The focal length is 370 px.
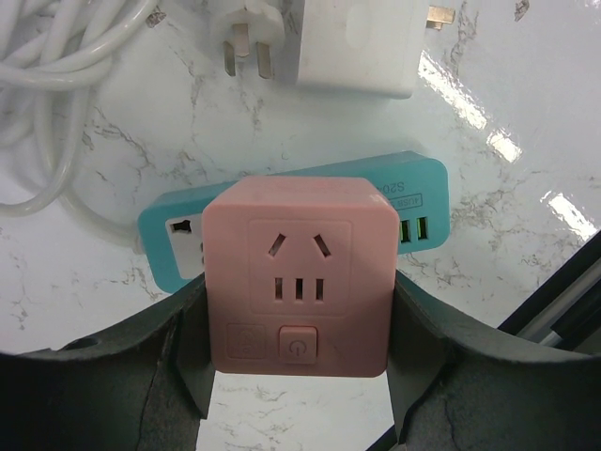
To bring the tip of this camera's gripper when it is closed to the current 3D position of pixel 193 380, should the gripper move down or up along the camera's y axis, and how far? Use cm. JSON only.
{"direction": "down", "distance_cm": 2.4}

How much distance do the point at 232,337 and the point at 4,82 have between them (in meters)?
0.14

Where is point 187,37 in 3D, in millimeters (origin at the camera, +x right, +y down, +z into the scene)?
(-60, -96, 186)

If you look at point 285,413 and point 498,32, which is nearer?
point 498,32

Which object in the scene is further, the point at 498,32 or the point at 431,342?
the point at 498,32

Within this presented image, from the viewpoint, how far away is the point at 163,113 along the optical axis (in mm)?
196

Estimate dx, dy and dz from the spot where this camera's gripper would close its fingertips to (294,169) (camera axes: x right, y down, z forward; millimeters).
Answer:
(-5, -51, 60)

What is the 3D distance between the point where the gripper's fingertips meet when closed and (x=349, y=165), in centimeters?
7.4

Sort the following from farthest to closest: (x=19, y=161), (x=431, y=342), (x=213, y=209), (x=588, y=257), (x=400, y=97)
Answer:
(x=588, y=257)
(x=19, y=161)
(x=400, y=97)
(x=213, y=209)
(x=431, y=342)

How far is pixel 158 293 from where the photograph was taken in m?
0.23

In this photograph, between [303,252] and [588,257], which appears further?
[588,257]

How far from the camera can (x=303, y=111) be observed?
0.658 ft

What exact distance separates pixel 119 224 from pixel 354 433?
0.723 ft

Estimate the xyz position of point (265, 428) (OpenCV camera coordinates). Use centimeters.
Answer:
(-3.0, 14.7, 26.5)

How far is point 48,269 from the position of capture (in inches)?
8.58

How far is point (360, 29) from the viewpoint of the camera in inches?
6.36

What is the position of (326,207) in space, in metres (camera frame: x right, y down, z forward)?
(0.006, -0.006, 0.107)

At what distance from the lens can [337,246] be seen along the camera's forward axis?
11.0cm

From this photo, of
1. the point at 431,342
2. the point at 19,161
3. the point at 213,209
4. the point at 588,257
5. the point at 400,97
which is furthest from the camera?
the point at 588,257

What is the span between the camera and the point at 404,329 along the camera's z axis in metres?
0.11

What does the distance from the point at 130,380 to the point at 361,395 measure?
0.23 metres

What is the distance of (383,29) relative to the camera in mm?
162

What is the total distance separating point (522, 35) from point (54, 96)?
24.6 cm

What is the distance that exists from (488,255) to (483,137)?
0.07m

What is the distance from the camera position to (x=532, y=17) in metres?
0.19

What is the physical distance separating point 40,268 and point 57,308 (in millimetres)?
28

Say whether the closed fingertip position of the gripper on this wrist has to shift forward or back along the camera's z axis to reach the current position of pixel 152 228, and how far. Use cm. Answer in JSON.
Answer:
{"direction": "forward", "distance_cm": 3.4}
